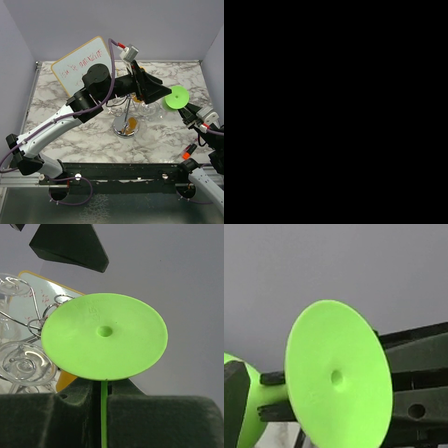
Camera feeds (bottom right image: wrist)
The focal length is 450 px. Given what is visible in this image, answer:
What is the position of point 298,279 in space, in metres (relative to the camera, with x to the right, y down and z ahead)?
(-0.057, -0.089, 0.697)

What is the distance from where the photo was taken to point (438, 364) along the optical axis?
242 mm

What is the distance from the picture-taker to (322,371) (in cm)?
19.6

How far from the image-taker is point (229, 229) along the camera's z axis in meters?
0.667

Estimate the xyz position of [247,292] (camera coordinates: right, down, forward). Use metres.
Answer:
(-0.141, -0.070, 0.732)

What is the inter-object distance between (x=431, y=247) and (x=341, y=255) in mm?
133

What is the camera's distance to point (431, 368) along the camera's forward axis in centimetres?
24.2

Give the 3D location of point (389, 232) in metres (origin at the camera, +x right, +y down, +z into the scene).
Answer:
(0.076, -0.147, 0.620)

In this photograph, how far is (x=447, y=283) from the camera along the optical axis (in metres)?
0.654

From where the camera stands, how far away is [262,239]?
2.186 ft

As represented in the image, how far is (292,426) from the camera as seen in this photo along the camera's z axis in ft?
2.517

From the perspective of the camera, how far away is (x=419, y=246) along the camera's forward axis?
626mm

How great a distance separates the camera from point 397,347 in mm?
247
